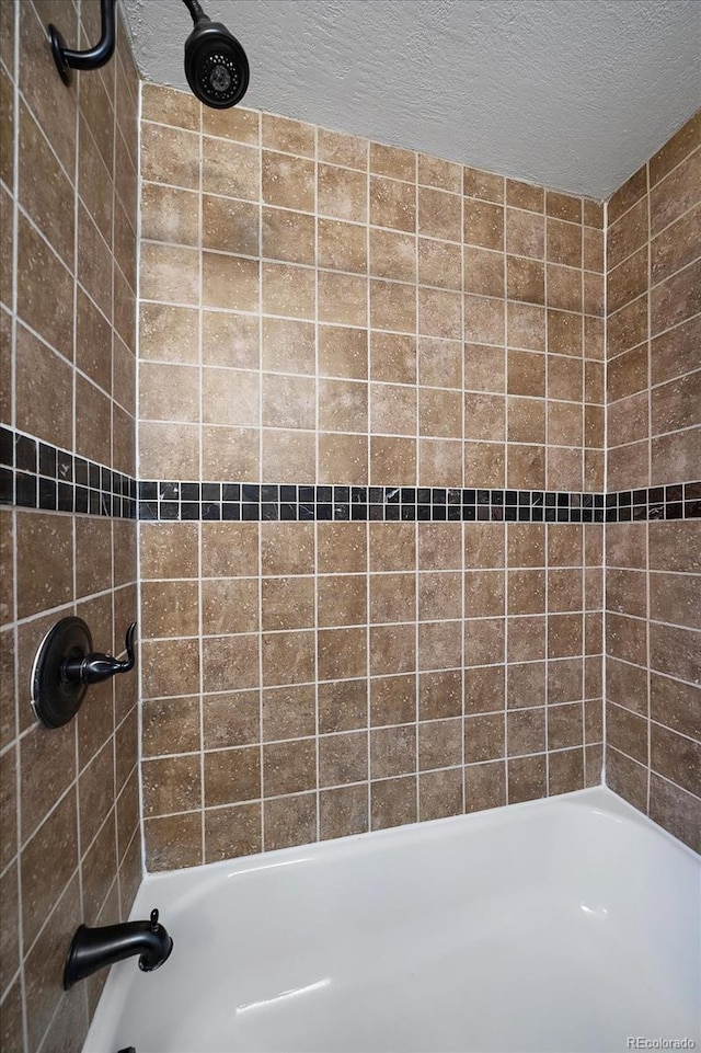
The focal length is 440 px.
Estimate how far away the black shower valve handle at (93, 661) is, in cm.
71.6
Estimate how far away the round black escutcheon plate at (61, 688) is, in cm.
68.0
